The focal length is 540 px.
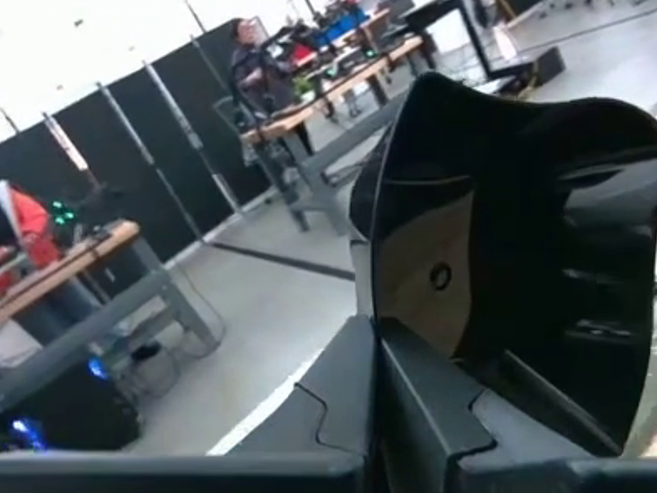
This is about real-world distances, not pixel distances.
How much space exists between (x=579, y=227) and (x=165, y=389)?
293.9 cm

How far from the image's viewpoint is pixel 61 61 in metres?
3.848

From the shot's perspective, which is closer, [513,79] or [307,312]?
[307,312]

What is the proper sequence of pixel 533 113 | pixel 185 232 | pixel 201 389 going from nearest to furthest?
pixel 533 113 → pixel 201 389 → pixel 185 232

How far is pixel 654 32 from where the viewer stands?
3.778 meters

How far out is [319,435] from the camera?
62 mm

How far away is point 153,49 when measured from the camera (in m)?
4.113

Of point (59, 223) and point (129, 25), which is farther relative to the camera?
point (129, 25)

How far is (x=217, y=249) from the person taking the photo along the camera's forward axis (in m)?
4.686

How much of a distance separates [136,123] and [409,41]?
6.850 ft

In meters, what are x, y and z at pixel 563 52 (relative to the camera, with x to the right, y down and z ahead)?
(1.938, -1.593, 4.447)

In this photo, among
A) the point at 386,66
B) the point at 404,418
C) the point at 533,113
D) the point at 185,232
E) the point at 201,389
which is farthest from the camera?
the point at 185,232

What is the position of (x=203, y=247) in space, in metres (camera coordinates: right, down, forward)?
(-1.109, 0.009, 4.838)

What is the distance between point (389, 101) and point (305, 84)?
0.592 metres

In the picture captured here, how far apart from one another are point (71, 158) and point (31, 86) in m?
0.552

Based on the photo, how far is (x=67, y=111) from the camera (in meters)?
3.884

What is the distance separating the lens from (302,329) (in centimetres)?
265.3

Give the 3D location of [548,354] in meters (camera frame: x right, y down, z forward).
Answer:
(0.058, 0.029, 0.142)

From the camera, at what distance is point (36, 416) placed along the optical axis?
2.372 metres

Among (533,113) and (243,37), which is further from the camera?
(243,37)

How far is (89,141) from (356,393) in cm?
431.7

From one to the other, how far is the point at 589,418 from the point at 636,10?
524.8 cm

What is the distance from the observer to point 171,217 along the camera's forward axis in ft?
13.942
